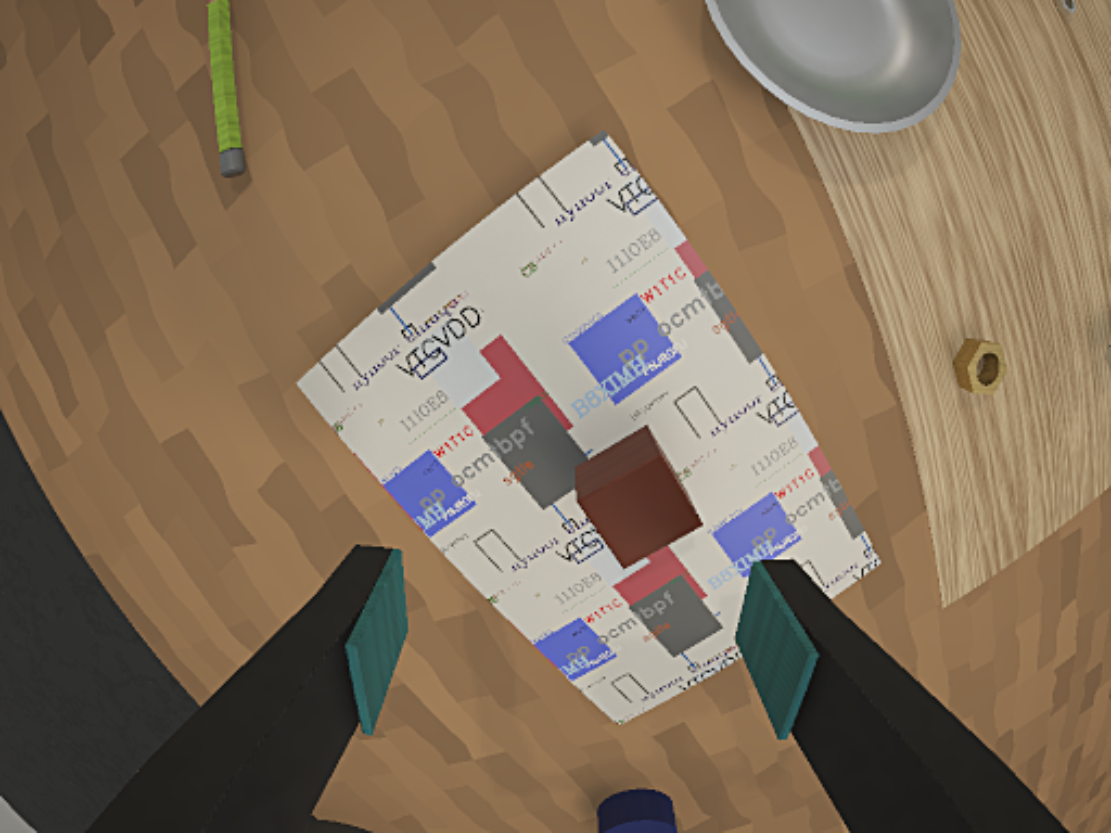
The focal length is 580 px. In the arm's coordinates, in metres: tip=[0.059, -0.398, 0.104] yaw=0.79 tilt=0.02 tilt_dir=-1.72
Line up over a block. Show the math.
Block: at (634, 497)
Going straight down, the gripper lands at: (573, 501)
Offset right in the picture ≈ 0.015 m
Offset up in the picture ≈ 0.015 m
Picture right, in the arm's axes = (cos(yaw), sin(yaw)) = (cos(0.79), sin(0.79)) = (0.704, 0.710)
Picture up, in the arm's axes = (-sin(yaw), cos(yaw)) = (-0.710, 0.704)
Move = offset right × picture right + offset up × picture up = 0.015 × (0.704, 0.710) + 0.015 × (-0.710, 0.704) = (0.000, 0.021) m
Target = tip + move = (0.059, -0.398) + (0.000, 0.021) = (0.059, -0.377) m
Length of the move = √(0.000² + 0.021²) = 0.021 m
Lined up before the move (within 0.02 m)? 0.021 ≥ 0.02, so no
